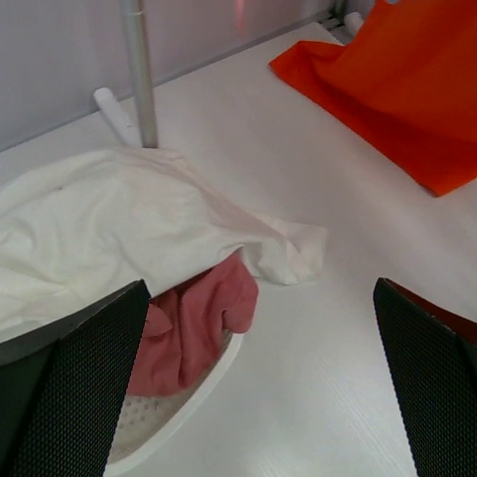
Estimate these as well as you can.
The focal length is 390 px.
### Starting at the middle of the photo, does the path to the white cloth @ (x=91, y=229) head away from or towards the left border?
towards

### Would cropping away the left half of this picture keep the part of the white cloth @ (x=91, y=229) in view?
no

